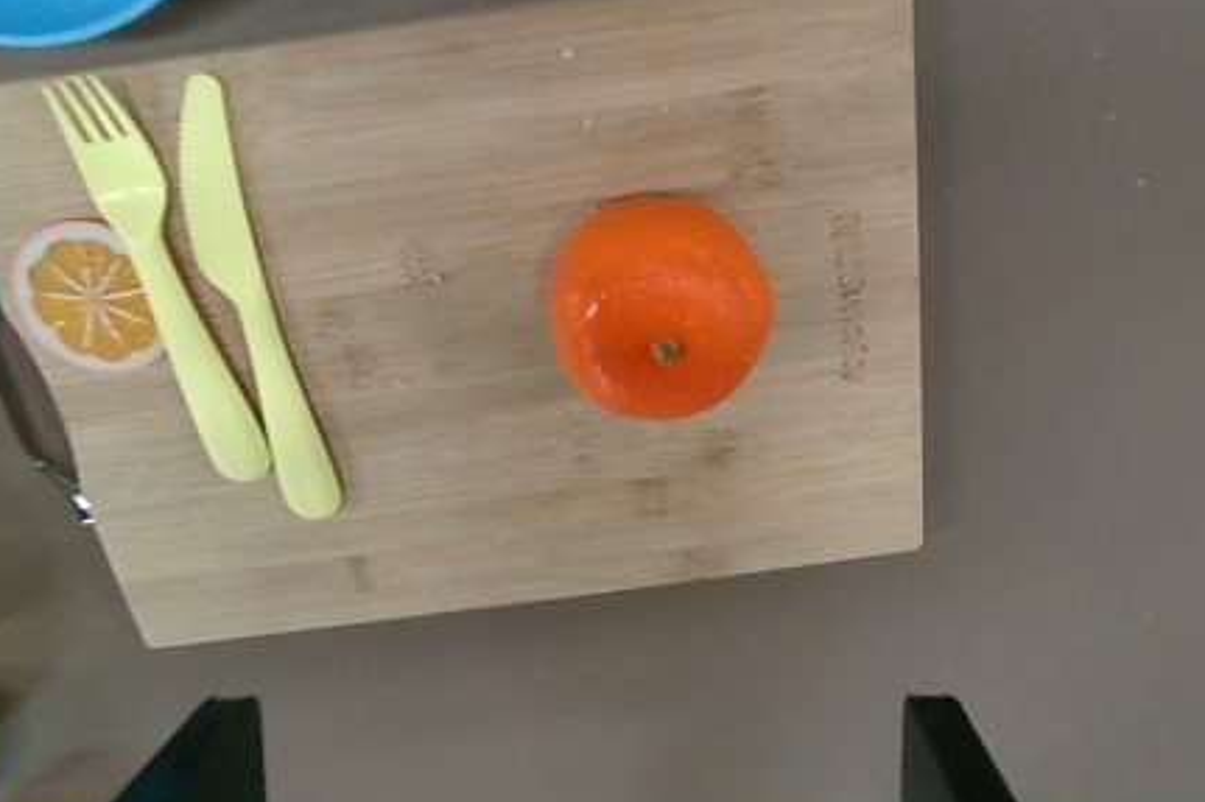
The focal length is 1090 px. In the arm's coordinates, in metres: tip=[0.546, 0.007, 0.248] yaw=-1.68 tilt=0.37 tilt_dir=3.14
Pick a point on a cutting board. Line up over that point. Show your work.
Cutting board: pixel (426, 163)
Where the gripper would land: (593, 211)
Offset right in the image: about -0.057 m
Offset up in the image: about 0.011 m
Image right, in the arm's axes = (cos(yaw), sin(yaw)) = (cos(-1.68), sin(-1.68)) = (-0.109, -0.994)
Image up, in the arm's axes = (-sin(yaw), cos(yaw)) = (0.994, -0.109)
Move = offset right * image right + offset up * image up = -0.057 * (-0.109, -0.994) + 0.011 * (0.994, -0.109) = (0.017, 0.055) m
New position = tip + move = (0.546, 0.007) + (0.017, 0.055) = (0.563, 0.062) m
Distance to move = sqrt(0.017^2 + 0.055^2) = 0.058 m
Lined up before the move (within 0.02 m)? 0.058 >= 0.02, so no
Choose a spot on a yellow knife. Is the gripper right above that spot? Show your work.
Yellow knife: pixel (258, 297)
Where the gripper would land: (593, 211)
Offset right in the image: about -0.120 m
Offset up in the image: about -0.034 m
Image right, in the arm's axes = (cos(yaw), sin(yaw)) = (cos(-1.68), sin(-1.68)) = (-0.109, -0.994)
Image up, in the arm's axes = (-sin(yaw), cos(yaw)) = (0.994, -0.109)
Move = offset right * image right + offset up * image up = -0.120 * (-0.109, -0.994) + (-0.034) * (0.994, -0.109) = (-0.021, 0.123) m
New position = tip + move = (0.546, 0.007) + (-0.021, 0.123) = (0.525, 0.130) m
Distance to move = sqrt((-0.021)^2 + 0.123^2) = 0.125 m
Lined up (within 0.02 m)? 0.125 >= 0.02, so no
